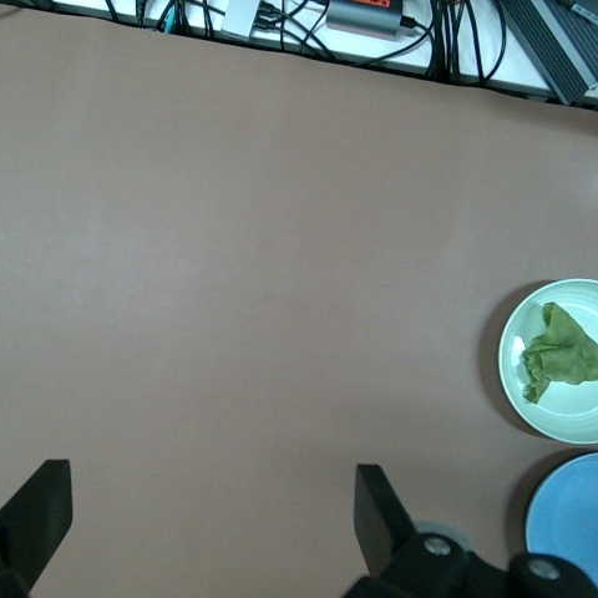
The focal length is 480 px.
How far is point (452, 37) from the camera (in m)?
0.630
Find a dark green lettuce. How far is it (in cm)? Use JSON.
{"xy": [561, 354], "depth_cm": 58.1}
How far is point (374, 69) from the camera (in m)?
0.654
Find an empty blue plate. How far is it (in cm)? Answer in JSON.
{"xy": [593, 523], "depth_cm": 58.3}
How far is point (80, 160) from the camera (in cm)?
62.1
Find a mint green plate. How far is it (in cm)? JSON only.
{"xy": [593, 421], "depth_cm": 58.6}
